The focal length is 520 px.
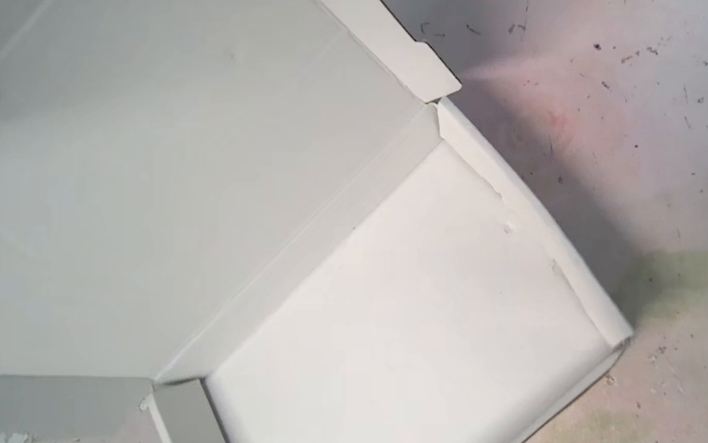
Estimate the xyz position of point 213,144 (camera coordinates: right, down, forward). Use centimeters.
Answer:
(-4.7, -2.6, 20.6)

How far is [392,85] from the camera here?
0.224 metres

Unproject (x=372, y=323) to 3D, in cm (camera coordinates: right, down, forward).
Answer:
(1.3, 4.9, 27.1)

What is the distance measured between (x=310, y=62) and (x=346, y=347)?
13.9 cm

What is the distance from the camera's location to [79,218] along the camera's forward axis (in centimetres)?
20.5

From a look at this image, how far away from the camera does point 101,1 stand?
0.157 meters

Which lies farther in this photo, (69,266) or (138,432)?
(138,432)

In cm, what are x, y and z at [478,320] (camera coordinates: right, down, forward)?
(6.1, 4.4, 24.2)

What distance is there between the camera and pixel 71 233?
0.682 ft

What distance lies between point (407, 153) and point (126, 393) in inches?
6.87

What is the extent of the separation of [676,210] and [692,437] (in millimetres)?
89

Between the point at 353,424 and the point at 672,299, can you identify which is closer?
the point at 672,299

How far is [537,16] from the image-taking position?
0.261 m

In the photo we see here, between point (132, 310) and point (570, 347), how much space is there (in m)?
0.189

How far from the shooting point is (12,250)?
203 mm

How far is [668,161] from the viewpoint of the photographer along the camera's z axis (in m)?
0.210

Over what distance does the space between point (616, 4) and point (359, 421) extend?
234mm

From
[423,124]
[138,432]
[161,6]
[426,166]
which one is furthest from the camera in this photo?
[138,432]

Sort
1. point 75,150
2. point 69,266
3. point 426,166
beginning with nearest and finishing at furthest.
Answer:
point 75,150 < point 69,266 < point 426,166

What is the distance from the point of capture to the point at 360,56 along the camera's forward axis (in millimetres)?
207

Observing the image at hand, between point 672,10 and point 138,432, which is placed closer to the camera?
point 672,10

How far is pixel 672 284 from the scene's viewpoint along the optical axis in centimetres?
20.0

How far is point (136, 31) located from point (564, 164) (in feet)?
0.580
